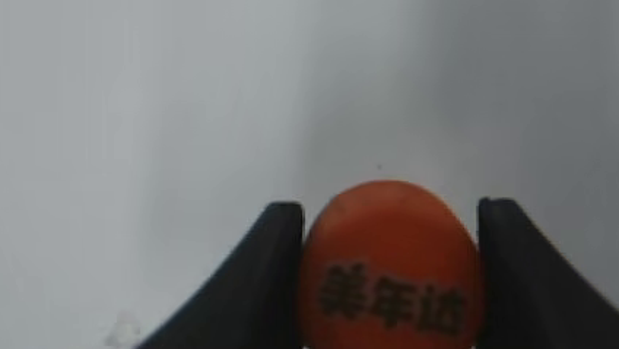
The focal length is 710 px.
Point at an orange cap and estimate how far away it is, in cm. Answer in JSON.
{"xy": [391, 297], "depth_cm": 9.7}
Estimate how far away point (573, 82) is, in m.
0.15
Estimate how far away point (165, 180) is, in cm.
15.3
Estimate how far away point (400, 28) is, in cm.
15.0
